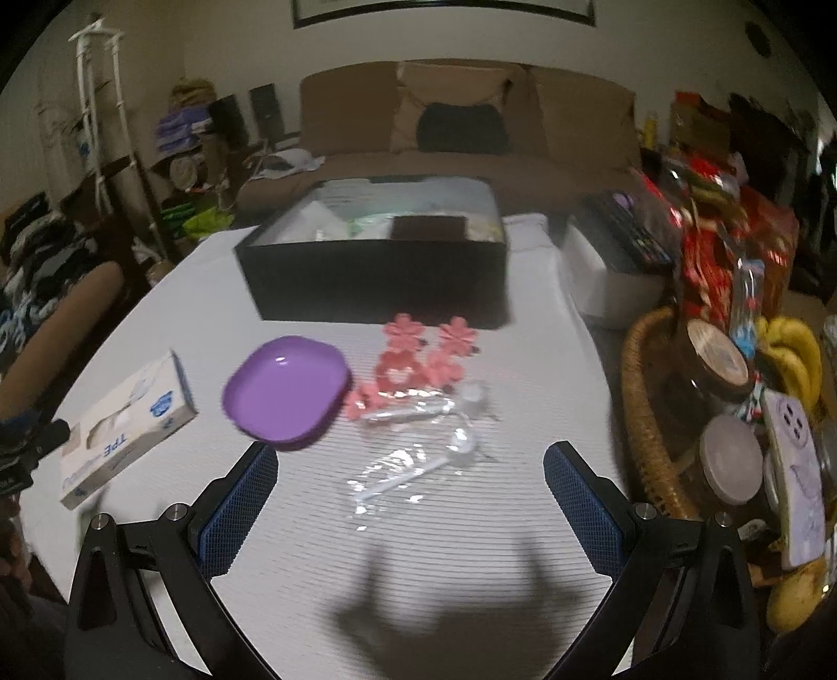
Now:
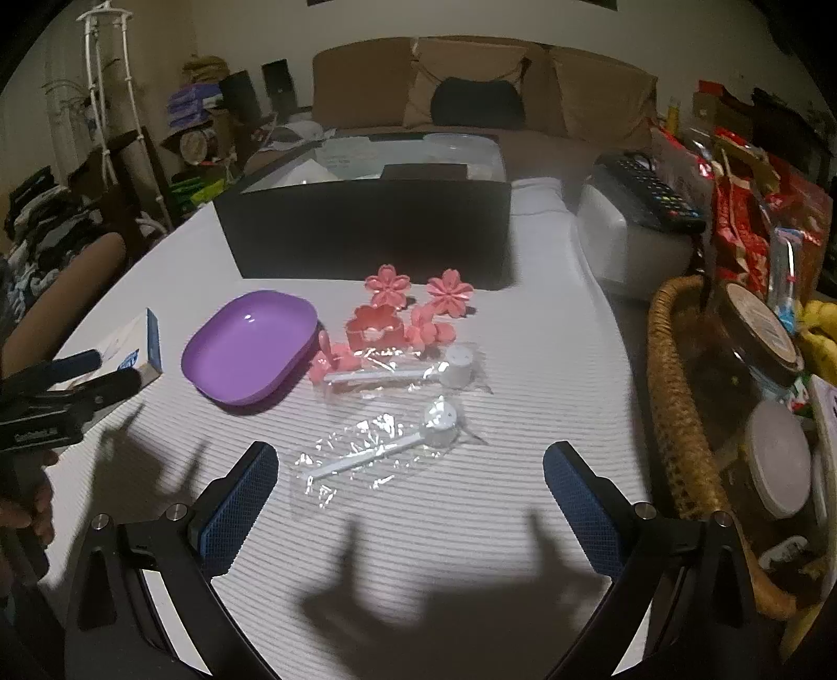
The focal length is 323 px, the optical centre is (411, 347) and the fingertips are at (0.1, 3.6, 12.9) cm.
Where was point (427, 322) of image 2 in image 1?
[443, 365]
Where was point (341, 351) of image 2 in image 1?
[371, 392]
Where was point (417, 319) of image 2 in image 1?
[434, 362]
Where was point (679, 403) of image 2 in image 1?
[644, 424]
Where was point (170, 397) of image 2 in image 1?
[213, 436]
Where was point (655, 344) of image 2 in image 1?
[626, 377]
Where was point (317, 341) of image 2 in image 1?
[349, 384]
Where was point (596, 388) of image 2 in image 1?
[583, 411]
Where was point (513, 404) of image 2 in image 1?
[517, 428]
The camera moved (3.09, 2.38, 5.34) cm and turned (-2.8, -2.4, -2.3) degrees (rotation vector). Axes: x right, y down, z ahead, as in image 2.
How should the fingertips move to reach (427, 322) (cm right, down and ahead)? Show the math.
Same point in image 1: (443, 365)
Lens distortion: small
Corrected for the turn = (443, 365) rotated by (2.8, 2.4, 2.3) degrees = (456, 351)
Disparity in x = 456 - 427 = 29 px
Pixels from centre = 456 - 411 = 45 px
Depth = (focal length * move right - pixels from centre * move ahead) / disparity = (323 * 3.09 - 45 * 5.34) / 29 = (998.07 - 240.3) / 29 = 757.77 / 29 = 26.1 cm
Right of the camera = (x - centre x) * depth / focal length = (427 - 411) * 26.1 / 323 = 1.3 cm
Down from the camera = (y - centre y) * depth / focal length = (322 - 347) * 26.1 / 323 = -2.0 cm
Offset = (right, down, depth) - fingertips = (1.3, -2.0, 26.1) - (0.1, 3.6, 12.9) = (1.2, -5.6, 13.2) cm
If I closed now, would that point be between the fingertips? no
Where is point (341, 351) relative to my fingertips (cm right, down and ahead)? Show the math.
Same point in image 1: (371, 392)
Lens distortion: small
Corrected for the turn = (371, 392) rotated by (2.8, 2.4, 2.3) degrees = (383, 374)
Disparity in x = 383 - 341 = 42 px
Pixels from centre = 383 - 411 = -28 px
Depth = (focal length * move right - pixels from centre * move ahead) / disparity = (323 * 3.09 - (-28) * 5.34) / 42 = (998.07 - (-149.52)) / 42 = 1147.59 / 42 = 27.3 cm
Right of the camera ~ -6.1 cm
Down from the camera ~ 0.3 cm
Offset = (right, down, depth) - fingertips = (-6.1, 0.3, 27.3) - (0.1, 3.6, 12.9) = (-6.2, -3.3, 14.4) cm
If I closed now, would that point be between the fingertips? no
